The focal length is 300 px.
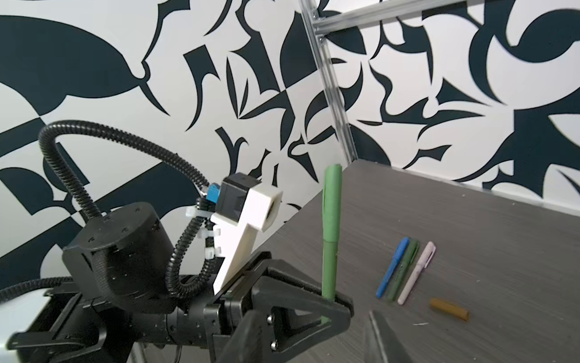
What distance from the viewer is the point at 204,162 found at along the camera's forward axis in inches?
29.10

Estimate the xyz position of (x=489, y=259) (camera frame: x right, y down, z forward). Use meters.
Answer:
(0.360, 0.130, 0.515)

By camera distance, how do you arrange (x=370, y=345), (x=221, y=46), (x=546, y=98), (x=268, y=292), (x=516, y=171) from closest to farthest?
(x=370, y=345) → (x=268, y=292) → (x=546, y=98) → (x=516, y=171) → (x=221, y=46)

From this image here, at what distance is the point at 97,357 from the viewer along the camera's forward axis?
0.917 ft

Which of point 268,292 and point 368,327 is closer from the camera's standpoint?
point 368,327

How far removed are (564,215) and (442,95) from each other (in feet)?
1.041

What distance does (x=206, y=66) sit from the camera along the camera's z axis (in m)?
0.689

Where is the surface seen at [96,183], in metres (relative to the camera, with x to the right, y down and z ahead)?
(-0.379, 0.000, 0.628)

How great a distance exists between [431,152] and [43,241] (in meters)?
0.852

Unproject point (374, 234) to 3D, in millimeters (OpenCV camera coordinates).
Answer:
(194, 111, 673)

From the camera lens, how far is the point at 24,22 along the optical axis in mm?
512

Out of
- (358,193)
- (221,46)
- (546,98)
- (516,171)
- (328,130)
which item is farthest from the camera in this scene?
(328,130)

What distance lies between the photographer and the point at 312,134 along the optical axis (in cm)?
90.5

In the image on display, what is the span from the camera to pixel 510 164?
1.957 feet

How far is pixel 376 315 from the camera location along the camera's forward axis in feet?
0.303

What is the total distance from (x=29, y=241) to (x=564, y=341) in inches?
34.26

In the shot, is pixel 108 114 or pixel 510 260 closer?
pixel 510 260

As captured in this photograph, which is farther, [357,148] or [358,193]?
[357,148]

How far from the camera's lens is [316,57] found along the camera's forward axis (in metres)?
0.850

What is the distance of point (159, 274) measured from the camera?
0.271 metres

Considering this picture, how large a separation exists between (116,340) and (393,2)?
2.207ft

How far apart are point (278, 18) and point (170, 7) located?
26.9cm

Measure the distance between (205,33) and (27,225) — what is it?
0.483 m
